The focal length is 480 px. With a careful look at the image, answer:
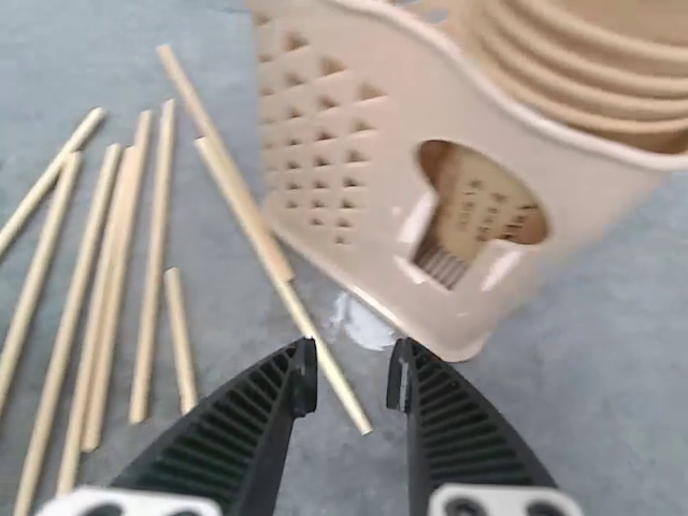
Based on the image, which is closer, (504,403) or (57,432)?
(57,432)

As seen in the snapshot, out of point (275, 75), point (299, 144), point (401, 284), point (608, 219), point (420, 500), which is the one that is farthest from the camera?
point (401, 284)

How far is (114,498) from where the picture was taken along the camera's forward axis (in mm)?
72

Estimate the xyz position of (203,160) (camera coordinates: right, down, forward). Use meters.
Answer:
(-0.088, -0.057, 0.284)

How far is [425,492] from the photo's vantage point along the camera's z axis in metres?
0.078

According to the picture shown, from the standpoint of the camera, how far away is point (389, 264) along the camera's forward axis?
228 millimetres

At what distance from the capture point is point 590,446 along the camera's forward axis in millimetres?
238

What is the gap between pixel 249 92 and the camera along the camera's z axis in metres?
0.310

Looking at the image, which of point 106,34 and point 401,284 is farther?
point 106,34

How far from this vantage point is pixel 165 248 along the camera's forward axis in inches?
10.11

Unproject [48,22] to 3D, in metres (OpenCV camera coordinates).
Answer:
(-0.200, -0.155, 0.315)

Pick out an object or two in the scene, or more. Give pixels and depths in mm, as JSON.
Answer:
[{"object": "basket", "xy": [355, 161], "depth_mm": 184}]

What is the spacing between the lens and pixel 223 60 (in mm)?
319

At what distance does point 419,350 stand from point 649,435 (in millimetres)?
188

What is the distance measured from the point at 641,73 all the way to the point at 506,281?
93mm

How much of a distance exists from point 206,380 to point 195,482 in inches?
6.17

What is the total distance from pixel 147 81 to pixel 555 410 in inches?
11.88

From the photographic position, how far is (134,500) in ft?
0.233
